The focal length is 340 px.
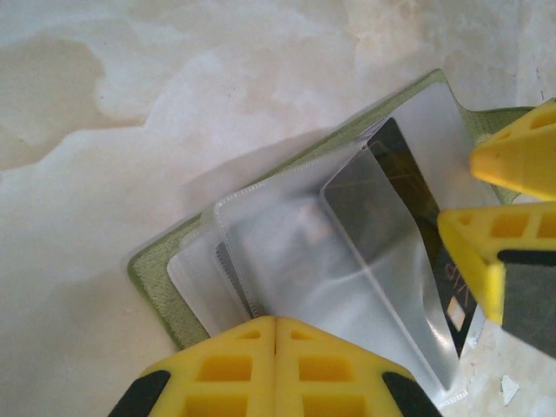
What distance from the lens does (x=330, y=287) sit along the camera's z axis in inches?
4.32

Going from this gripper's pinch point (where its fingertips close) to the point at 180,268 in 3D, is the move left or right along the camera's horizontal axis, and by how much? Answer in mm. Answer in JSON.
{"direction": "left", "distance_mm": 25}

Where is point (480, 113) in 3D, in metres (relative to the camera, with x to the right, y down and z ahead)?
(0.106, -0.050, 0.173)

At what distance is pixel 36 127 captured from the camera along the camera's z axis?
0.079 m

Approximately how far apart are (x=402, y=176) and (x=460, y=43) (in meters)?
0.093

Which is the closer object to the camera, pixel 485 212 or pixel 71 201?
pixel 71 201

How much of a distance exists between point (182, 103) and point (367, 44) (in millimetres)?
85

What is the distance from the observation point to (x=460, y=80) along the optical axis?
170mm

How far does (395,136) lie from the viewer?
13.7 cm

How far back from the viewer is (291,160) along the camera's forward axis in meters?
0.113

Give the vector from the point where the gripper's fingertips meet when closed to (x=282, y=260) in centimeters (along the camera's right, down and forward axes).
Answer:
(0.2, -2.0, 0.9)

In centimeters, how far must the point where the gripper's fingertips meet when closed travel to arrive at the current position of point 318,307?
1.9

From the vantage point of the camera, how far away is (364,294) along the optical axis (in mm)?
116

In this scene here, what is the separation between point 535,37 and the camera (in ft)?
0.717

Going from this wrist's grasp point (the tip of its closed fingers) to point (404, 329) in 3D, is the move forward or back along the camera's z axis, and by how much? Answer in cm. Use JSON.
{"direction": "forward", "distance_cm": 2.9}

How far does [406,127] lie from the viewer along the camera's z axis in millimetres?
141

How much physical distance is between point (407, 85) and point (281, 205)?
8.9 cm

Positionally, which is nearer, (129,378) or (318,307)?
(129,378)

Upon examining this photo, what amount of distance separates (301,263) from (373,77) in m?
0.084

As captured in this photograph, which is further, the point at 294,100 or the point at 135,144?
the point at 294,100

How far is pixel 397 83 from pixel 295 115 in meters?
0.058

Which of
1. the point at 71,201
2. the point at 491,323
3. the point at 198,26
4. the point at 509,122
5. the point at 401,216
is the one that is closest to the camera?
the point at 71,201

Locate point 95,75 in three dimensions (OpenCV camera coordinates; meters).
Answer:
(-0.045, -0.035, 0.086)

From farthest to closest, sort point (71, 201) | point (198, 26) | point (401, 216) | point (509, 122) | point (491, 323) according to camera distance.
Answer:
point (509, 122), point (491, 323), point (401, 216), point (198, 26), point (71, 201)

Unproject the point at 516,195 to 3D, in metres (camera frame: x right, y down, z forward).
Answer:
(0.131, -0.009, 0.182)

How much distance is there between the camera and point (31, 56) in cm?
8.0

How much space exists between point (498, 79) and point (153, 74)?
0.620ft
